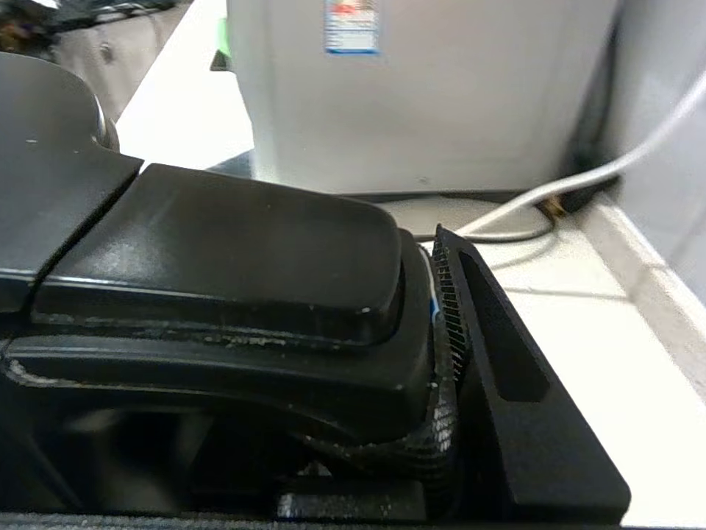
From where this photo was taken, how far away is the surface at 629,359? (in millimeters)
408
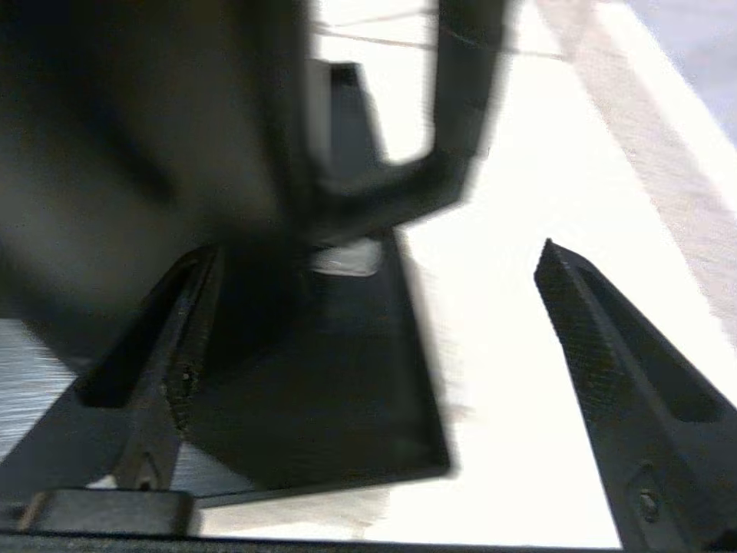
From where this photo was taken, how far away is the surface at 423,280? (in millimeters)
254
